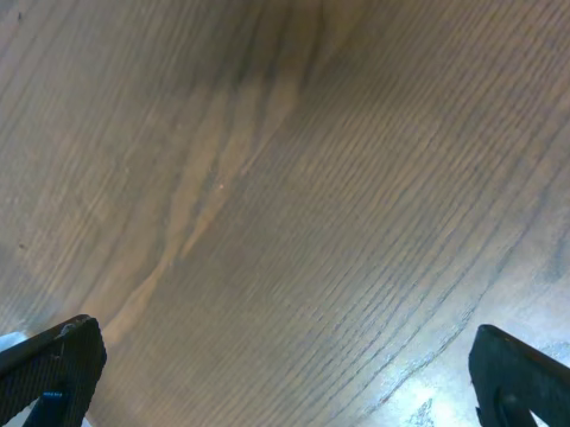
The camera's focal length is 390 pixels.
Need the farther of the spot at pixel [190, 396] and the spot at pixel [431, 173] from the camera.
the spot at pixel [190, 396]
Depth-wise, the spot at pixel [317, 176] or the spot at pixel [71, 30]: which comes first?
the spot at pixel [317, 176]
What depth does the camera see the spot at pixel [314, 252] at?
approx. 25.2cm
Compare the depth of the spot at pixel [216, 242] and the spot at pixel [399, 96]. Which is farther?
the spot at pixel [216, 242]
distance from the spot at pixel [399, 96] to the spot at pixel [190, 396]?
approx. 25.9cm
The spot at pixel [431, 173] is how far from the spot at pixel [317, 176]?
approx. 6.8cm
